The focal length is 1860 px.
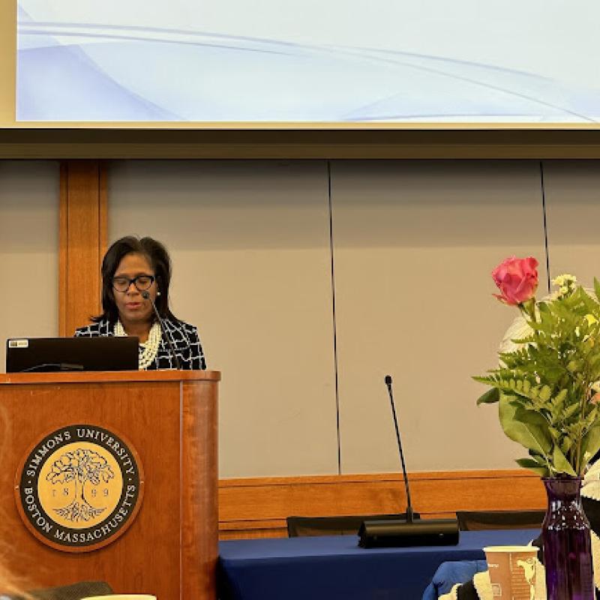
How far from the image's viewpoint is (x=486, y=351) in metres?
8.83

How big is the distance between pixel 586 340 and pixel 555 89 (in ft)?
21.2

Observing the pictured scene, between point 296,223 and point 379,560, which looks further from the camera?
point 296,223

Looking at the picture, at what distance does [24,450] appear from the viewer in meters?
4.53

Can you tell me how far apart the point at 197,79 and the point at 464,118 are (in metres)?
1.22

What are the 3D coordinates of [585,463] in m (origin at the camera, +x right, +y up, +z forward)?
(0.34, -0.19, 2.20)

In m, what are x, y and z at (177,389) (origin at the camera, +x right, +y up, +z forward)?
(-0.31, -0.23, 4.78)

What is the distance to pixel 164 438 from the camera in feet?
15.5

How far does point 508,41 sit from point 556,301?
21.0 ft

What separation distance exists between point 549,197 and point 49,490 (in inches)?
196

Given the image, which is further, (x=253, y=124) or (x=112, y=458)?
(x=253, y=124)

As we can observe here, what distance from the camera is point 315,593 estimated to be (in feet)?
15.9

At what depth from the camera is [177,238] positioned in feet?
28.6

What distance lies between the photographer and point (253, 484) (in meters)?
8.27

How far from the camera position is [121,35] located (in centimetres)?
824

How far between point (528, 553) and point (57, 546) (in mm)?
2318

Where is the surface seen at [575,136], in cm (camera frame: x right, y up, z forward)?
(126, 75, 855)

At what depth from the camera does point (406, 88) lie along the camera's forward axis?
331 inches

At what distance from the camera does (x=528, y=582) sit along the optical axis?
2.35m

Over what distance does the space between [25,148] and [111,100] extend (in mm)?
431

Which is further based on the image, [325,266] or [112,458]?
[325,266]
